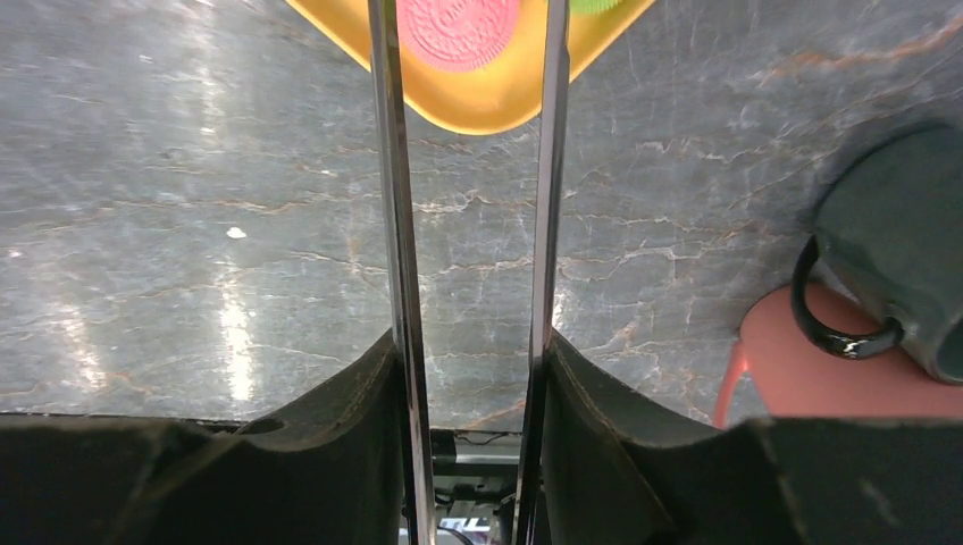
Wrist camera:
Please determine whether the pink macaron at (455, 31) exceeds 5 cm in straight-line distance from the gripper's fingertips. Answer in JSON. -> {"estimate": true}
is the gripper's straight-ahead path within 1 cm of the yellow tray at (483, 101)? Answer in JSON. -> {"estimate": false}
